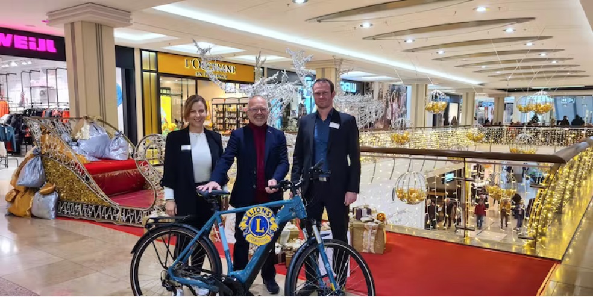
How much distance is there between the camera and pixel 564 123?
19.3 meters

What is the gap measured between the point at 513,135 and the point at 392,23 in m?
12.9

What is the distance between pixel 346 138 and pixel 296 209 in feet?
2.02

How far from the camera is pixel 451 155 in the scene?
4.11 meters

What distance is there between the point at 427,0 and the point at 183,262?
5951 millimetres

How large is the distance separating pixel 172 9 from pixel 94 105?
2123 millimetres

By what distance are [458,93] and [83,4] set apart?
2738cm

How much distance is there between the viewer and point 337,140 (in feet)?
8.64

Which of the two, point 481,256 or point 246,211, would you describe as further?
point 481,256

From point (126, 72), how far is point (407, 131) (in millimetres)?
8333

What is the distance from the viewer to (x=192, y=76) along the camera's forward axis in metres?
12.4

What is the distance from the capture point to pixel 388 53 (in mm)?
12531

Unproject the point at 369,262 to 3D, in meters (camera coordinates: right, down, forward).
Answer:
(0.62, 0.97, 3.46)

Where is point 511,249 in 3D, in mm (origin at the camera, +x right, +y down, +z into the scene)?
(1983, 927, 3736)

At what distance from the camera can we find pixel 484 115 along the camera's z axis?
3778 centimetres

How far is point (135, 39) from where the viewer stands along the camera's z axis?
33.0 ft

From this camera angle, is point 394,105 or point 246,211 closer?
point 246,211

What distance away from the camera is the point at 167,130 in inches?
457

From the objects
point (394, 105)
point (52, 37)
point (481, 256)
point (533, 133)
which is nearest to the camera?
point (481, 256)

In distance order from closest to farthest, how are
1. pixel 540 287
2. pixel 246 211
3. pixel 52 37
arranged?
pixel 246 211, pixel 540 287, pixel 52 37

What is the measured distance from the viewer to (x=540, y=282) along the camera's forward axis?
119 inches

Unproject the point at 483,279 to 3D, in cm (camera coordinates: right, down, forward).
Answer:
(142, 100, 310)

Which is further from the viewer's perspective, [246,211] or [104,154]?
[104,154]
